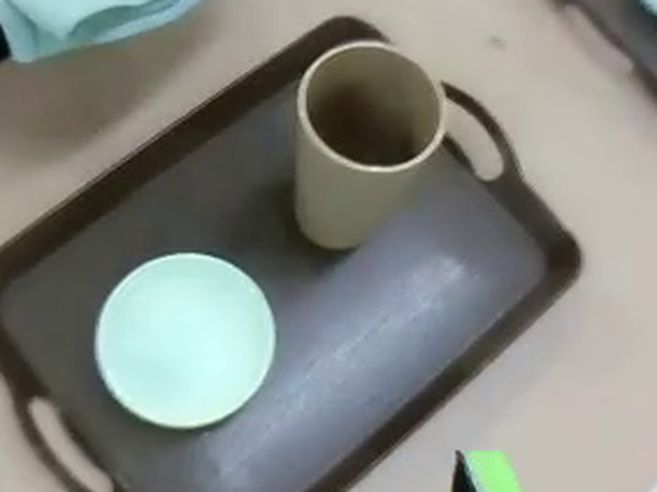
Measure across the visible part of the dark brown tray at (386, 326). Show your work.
True size ≈ 28.4 cm
Opposite edges: (148, 144), (394, 443)
Size in pixels = √((394 - 148)² + (443 - 144)²) = 387 px
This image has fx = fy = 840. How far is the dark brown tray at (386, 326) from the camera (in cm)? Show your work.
Depth = focal length · true size / size in pixels = 840 · 28.4 / 387 = 61.6 cm
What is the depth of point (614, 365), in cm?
61.8
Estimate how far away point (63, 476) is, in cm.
52.7
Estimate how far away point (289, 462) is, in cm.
57.1
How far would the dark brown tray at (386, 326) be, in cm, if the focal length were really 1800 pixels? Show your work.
Depth = focal length · true size / size in pixels = 1800 · 28.4 / 387 = 132.1 cm
